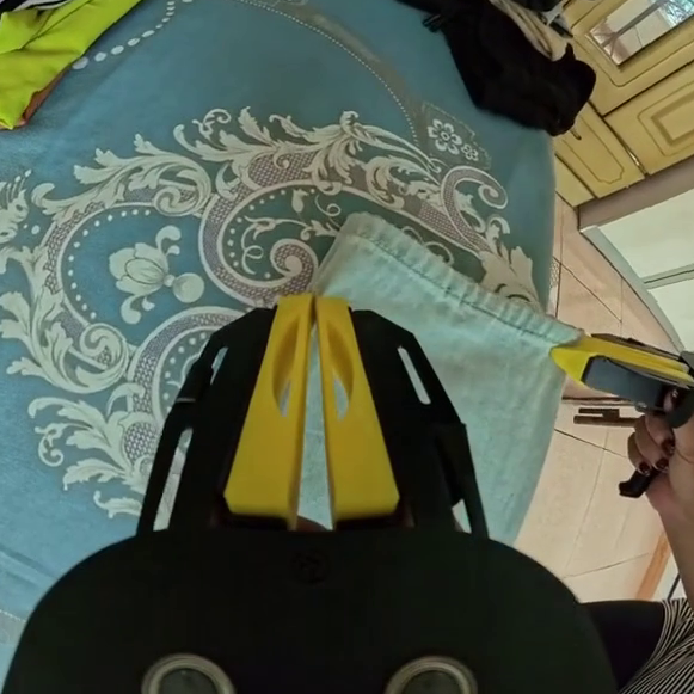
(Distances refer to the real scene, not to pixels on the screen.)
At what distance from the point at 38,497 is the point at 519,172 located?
50.2cm

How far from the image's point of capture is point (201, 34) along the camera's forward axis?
0.634 feet

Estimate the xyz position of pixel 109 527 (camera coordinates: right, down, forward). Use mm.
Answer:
(-144, 118, 160)

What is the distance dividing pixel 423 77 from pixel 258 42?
17.4cm

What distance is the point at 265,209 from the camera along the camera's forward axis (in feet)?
0.688

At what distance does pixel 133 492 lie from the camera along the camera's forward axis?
0.553 ft

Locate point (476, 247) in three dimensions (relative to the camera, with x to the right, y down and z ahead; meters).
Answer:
(0.113, -0.083, 0.272)

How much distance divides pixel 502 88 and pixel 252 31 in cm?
26.7

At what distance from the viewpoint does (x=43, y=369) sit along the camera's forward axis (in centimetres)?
15.0

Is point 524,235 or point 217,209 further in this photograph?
point 524,235

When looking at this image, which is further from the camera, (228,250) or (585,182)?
(585,182)

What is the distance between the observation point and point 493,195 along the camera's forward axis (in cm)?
28.7

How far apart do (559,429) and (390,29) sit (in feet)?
4.529

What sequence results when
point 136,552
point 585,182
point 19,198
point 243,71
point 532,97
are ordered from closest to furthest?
point 136,552, point 19,198, point 243,71, point 532,97, point 585,182

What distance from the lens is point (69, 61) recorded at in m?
0.131

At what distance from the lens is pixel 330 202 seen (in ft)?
0.747

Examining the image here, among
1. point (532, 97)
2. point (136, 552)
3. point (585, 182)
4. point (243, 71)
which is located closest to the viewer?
point (136, 552)

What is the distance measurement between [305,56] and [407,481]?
333 mm

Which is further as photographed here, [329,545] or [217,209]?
[217,209]

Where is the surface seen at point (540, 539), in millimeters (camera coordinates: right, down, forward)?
(824, 813, 1167)

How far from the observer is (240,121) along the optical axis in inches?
8.07

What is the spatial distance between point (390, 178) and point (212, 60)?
0.183 m

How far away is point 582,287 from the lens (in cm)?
130.0
